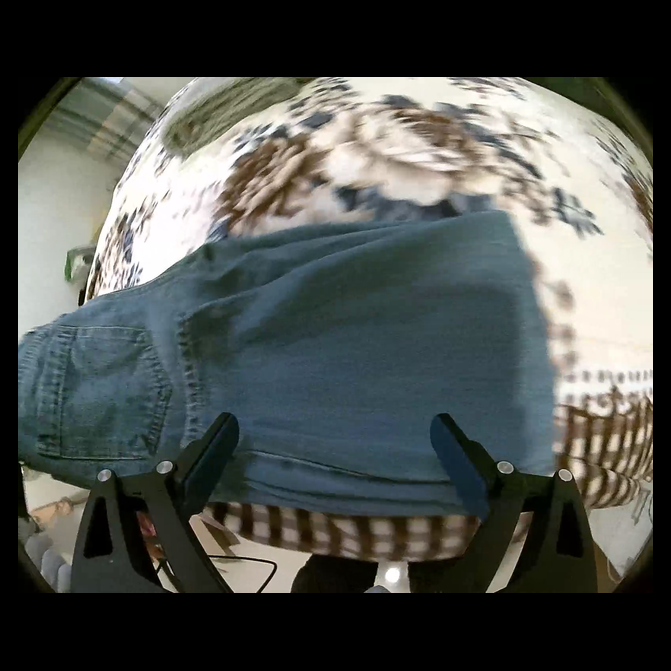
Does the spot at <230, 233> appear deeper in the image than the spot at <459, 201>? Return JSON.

{"value": true}

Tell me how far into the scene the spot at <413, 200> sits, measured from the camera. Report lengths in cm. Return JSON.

{"value_cm": 19.9}

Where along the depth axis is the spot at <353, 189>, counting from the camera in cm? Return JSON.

{"value_cm": 21.4}

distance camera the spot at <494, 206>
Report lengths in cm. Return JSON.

{"value_cm": 18.1}

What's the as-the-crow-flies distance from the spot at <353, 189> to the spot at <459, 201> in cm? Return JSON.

{"value_cm": 11.0}

